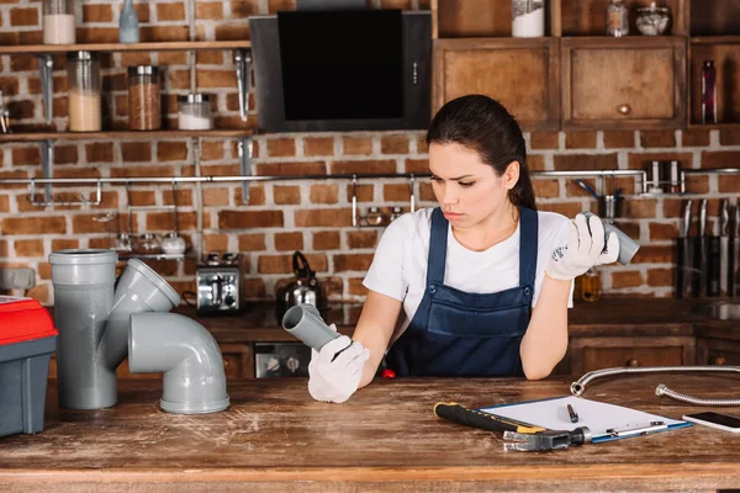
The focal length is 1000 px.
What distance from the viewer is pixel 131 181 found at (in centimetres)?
422

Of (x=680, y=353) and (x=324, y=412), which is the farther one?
(x=680, y=353)

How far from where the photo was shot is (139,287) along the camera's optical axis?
7.15 feet

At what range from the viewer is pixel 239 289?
3.97 meters

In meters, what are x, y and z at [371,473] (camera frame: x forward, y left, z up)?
(1.68, 0.00, -0.38)

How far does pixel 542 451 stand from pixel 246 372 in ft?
6.78

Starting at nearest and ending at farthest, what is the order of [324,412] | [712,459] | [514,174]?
[712,459] < [324,412] < [514,174]

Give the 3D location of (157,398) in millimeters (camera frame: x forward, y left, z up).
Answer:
(2227, 471, -337)

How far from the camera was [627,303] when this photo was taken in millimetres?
4113

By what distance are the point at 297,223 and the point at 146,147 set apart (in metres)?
0.71

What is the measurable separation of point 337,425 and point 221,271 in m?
2.03

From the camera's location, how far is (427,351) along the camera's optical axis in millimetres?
2836

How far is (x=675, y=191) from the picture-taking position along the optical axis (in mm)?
4176

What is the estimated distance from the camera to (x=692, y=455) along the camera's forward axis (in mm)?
1736

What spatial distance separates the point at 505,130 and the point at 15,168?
8.15 feet

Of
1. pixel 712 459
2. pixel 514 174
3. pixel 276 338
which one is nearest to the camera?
pixel 712 459

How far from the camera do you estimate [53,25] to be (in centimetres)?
394

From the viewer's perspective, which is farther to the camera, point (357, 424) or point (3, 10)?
point (3, 10)

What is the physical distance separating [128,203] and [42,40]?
772 millimetres

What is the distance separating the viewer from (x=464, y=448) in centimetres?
180

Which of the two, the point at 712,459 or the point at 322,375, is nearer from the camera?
the point at 712,459

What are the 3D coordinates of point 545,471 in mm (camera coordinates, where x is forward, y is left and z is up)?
(1680, -294, -376)

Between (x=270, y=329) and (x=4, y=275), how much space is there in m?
1.33
